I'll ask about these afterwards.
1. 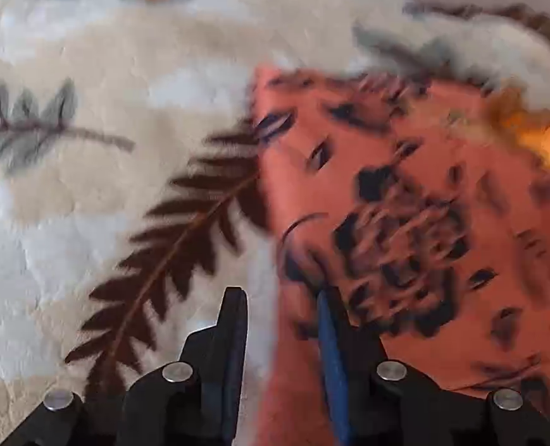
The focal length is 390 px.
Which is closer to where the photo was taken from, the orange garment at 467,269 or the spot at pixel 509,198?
the orange garment at 467,269
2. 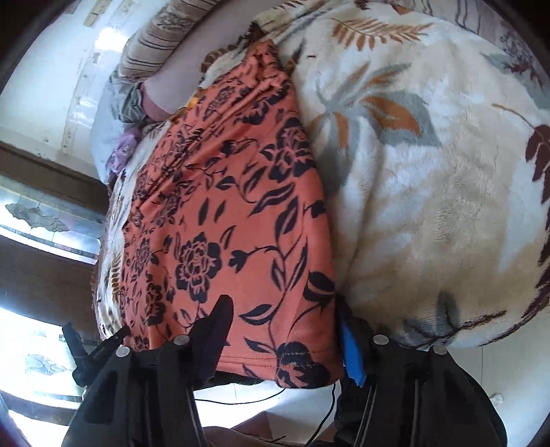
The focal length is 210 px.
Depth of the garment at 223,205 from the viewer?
about 7.9 inches
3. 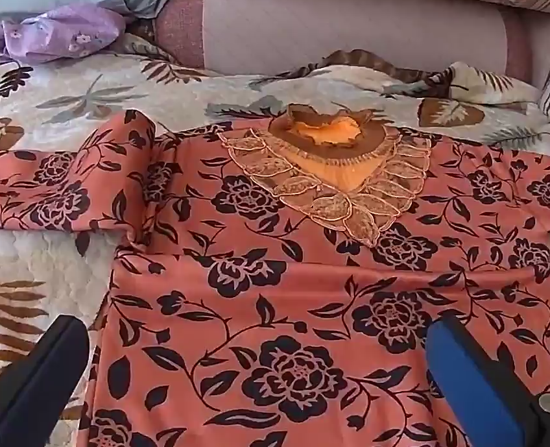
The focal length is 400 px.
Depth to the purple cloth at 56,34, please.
about 21.5 inches
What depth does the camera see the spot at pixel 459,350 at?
about 3.7 inches
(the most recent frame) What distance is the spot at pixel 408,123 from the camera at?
about 23.1 inches
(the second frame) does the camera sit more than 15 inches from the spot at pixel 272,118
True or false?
false
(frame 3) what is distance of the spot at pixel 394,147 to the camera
about 20.3 inches
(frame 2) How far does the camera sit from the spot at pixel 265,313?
about 5.7 inches
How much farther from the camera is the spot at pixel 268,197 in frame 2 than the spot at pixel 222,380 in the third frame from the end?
3.3 inches
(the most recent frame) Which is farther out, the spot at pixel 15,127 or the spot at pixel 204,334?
the spot at pixel 15,127
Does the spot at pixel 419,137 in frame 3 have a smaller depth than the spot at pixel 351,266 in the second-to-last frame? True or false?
false
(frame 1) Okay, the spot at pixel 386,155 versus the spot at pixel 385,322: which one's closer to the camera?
the spot at pixel 385,322
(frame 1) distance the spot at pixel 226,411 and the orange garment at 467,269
about 5.2 inches
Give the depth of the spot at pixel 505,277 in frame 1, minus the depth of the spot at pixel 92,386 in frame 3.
-3.4 inches
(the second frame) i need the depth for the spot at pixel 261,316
about 5.8 inches
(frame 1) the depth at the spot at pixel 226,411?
about 3.0 inches
